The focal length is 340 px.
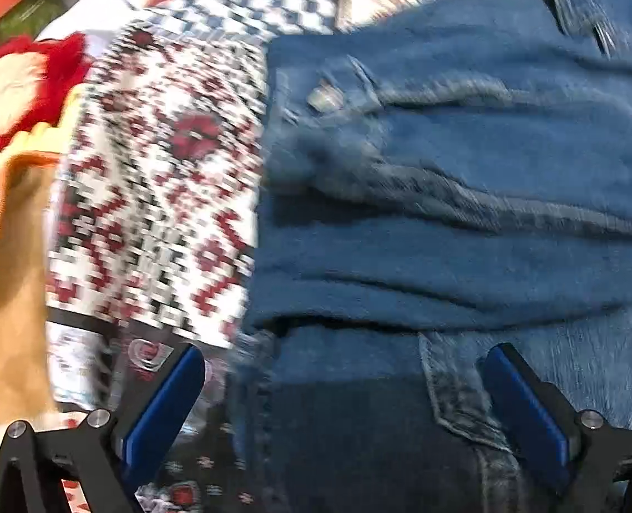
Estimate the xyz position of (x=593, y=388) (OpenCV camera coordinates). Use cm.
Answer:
(10.0, 5.0, 8.7)

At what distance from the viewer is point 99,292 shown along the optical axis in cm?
15.0

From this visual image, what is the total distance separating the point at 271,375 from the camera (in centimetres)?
13.2

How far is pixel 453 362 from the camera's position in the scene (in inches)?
4.48

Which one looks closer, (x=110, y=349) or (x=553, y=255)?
(x=553, y=255)

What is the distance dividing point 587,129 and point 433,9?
0.446ft

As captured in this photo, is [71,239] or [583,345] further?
[71,239]

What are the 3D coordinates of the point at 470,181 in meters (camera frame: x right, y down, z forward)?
(0.062, -0.030, 0.125)

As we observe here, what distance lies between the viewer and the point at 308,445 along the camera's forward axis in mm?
113

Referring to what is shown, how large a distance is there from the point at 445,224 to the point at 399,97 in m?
0.065

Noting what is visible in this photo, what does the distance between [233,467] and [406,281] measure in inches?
4.63

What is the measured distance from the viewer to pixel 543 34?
15.9 centimetres

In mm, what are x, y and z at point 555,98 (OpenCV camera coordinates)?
(128, -86, 136)

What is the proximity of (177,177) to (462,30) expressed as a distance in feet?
0.677

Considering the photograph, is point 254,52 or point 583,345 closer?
point 583,345

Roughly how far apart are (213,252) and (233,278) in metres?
0.019

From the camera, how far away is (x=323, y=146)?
12.9 cm

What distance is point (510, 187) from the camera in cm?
12.2

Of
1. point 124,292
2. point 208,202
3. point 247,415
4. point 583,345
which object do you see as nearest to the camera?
point 583,345

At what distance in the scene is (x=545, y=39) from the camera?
158 mm

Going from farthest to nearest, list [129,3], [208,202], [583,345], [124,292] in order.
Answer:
[129,3]
[208,202]
[124,292]
[583,345]

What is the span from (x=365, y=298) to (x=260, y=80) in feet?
0.569

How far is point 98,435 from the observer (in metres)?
0.060
